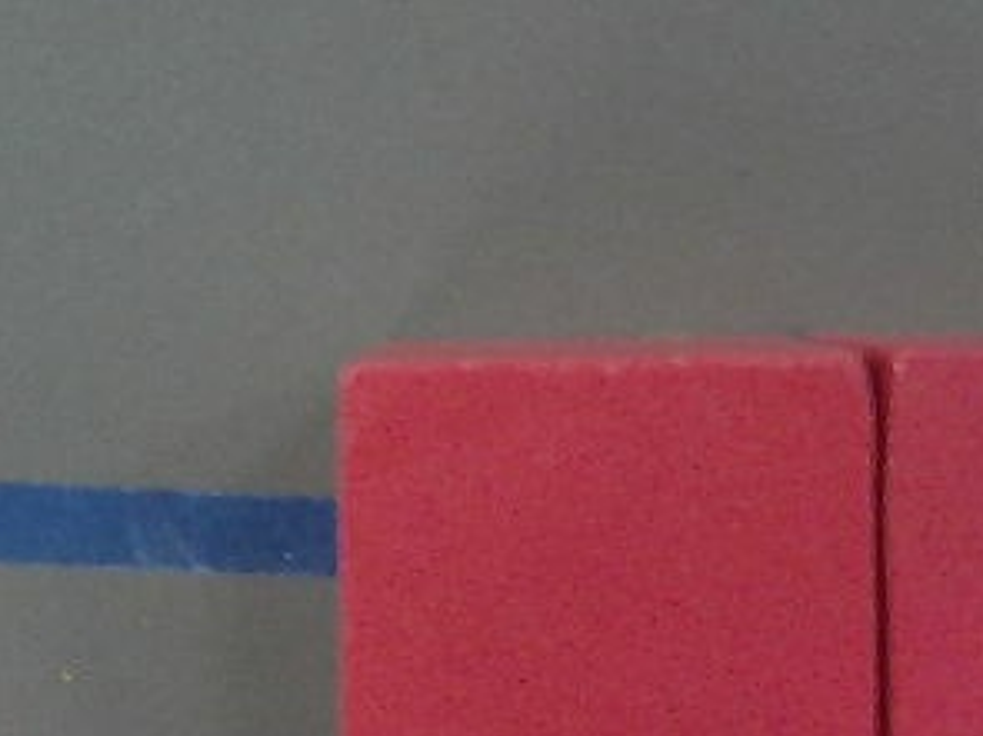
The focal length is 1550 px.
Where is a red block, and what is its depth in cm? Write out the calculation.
Location: (611, 541)
Opposite edges: (344, 629), (871, 629)
Span in the image = 871 − 344 = 527 px
True span ≈ 4.9 cm
Depth = focal length × true span / span in the image = 1550 × 4.9 / 527 = 14.4 cm
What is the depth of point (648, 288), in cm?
19.1
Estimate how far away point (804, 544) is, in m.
0.143
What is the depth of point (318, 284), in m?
0.191
